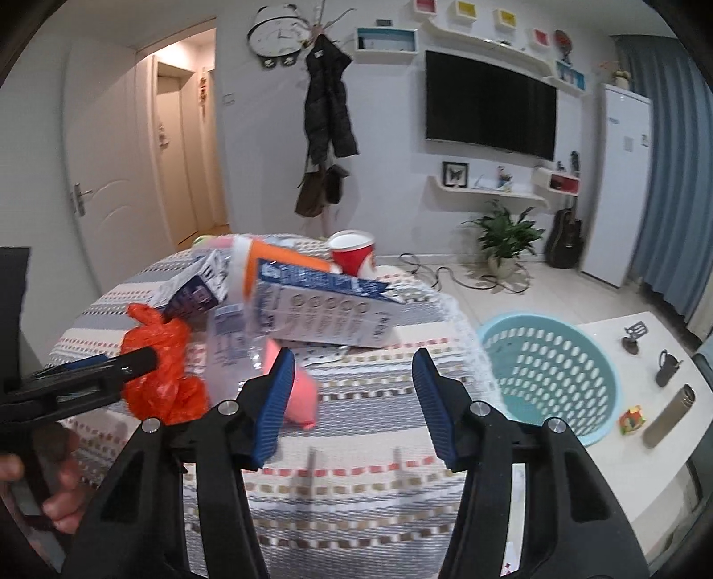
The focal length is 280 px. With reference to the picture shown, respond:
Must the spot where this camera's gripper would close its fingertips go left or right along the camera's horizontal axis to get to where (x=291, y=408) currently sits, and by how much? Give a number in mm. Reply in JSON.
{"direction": "left", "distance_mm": 48}

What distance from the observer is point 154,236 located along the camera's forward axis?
5.883 ft

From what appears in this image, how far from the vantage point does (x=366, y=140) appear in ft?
5.022

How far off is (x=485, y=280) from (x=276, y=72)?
6.445ft

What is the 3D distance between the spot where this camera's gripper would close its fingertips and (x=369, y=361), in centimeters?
12.7

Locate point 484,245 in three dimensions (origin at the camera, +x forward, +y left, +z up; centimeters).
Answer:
(172.1, -87.9, 29.8)

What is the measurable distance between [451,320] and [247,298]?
0.222 m

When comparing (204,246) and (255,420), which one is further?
(204,246)

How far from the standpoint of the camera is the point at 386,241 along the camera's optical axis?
189.4 cm

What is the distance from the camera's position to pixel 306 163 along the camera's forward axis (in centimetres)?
136.8

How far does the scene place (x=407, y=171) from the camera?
1642 mm

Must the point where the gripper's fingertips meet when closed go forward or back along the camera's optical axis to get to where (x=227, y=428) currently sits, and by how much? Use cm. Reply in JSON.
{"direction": "back", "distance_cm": 6.7}

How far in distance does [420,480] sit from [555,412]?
0.431 metres

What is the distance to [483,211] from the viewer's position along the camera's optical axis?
1.798m

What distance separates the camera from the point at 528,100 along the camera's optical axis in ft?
4.229

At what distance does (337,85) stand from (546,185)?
1.597 metres

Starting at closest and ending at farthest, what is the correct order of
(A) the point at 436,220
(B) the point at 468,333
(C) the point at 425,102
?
(B) the point at 468,333 → (C) the point at 425,102 → (A) the point at 436,220

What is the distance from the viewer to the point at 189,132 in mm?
2351

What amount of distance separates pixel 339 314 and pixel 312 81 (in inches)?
50.25

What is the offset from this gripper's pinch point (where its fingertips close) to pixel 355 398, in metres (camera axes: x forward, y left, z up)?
(0.087, 0.001, -0.055)

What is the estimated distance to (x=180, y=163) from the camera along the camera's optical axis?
2.400m

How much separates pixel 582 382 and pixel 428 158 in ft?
5.320

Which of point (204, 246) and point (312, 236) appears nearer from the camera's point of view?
point (204, 246)

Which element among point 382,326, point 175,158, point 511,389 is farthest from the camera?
point 175,158

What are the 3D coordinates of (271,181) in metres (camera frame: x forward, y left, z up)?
(1.632, 0.547, 0.697)

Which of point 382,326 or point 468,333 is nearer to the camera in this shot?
point 382,326

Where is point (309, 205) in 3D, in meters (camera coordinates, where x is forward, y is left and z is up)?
(1.413, 0.250, 0.451)
